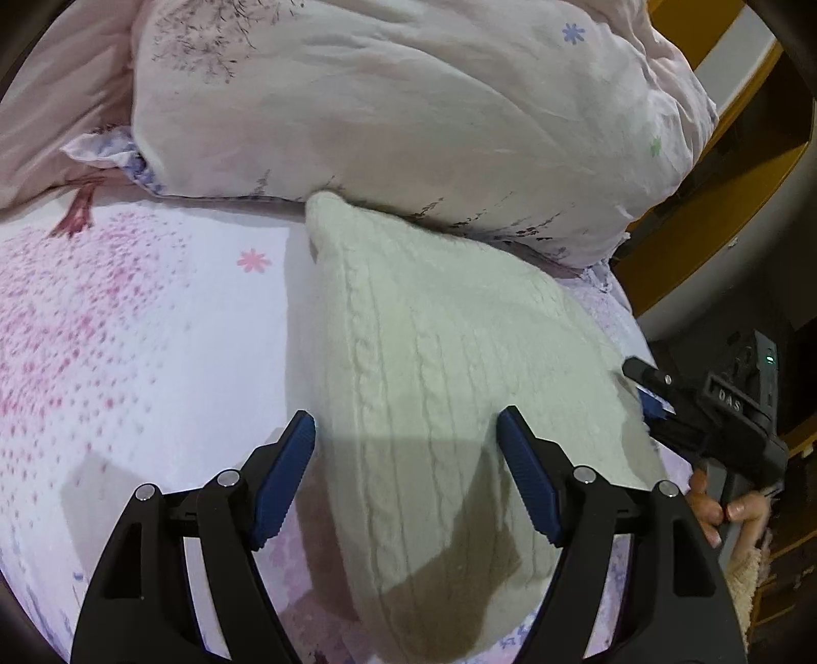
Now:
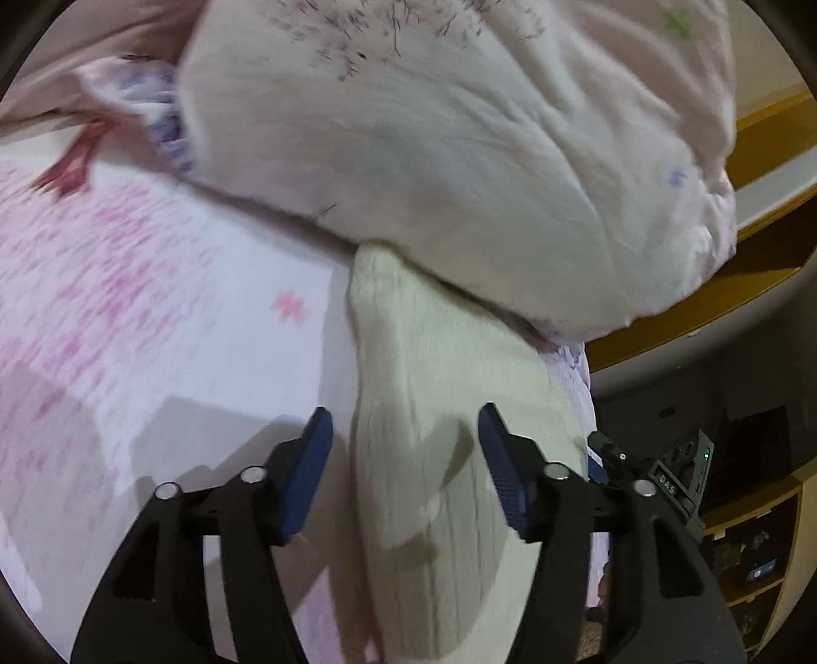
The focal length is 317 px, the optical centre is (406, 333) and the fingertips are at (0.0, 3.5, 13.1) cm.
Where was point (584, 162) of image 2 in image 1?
[451, 50]
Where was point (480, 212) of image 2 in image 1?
[375, 127]
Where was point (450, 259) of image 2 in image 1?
[386, 185]
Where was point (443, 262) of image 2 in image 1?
[384, 191]
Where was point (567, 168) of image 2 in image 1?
[437, 61]
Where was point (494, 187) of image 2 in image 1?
[375, 103]
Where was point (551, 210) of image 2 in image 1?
[443, 102]
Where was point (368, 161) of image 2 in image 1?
[270, 127]
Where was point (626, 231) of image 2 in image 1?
[542, 98]
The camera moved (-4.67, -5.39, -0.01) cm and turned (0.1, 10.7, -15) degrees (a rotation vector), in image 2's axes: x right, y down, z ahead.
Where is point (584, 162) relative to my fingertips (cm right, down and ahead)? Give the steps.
Same point in image 1: (451, 50)
Lens distortion: large, but it has little effect on this depth
Corrected for the turn = (451, 50) rotated by (-0.1, -10.7, 15) degrees = (461, 72)
Disparity in x = 461 - 584 = -123 px
Pixels from centre = 461 - 406 = 55 px
Depth = (focal length × move right - pixels from centre × move ahead) / disparity = (317 × (-4.67) - 55 × (-0.01)) / (-123) = (-1480.39 - (-0.55)) / (-123) = -1479.84 / (-123) = 12.0 cm
Right of the camera ≈ 8.7 cm
Down from the camera ≈ -8.3 cm
From the fingertips = (right, down, depth) - fingertips = (8.7, -8.3, 12.0) - (0.0, 3.5, 13.1) = (8.7, -11.8, -1.1) cm
Between the fingers? no
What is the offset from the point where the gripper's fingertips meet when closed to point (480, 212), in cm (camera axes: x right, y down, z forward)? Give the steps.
Same point in image 1: (375, 127)
Lens distortion: large, but it has little effect on this depth
Corrected for the turn = (375, 127) rotated by (-0.1, -10.7, 15) degrees = (371, 115)
Disparity in x = 371 - 480 = -109 px
Pixels from centre = 371 - 406 = -35 px
Depth = (focal length × move right - pixels from centre × move ahead) / disparity = (317 × (-4.67) - (-35) × (-0.01)) / (-109) = (-1480.39 - 0.35) / (-109) = -1480.74 / (-109) = 13.6 cm
Right of the camera ≈ 3.4 cm
Down from the camera ≈ -5.6 cm
From the fingertips = (right, down, depth) - fingertips = (3.4, -5.6, 13.6) - (0.0, 3.5, 13.1) = (3.4, -9.1, 0.5) cm
Between the fingers? no
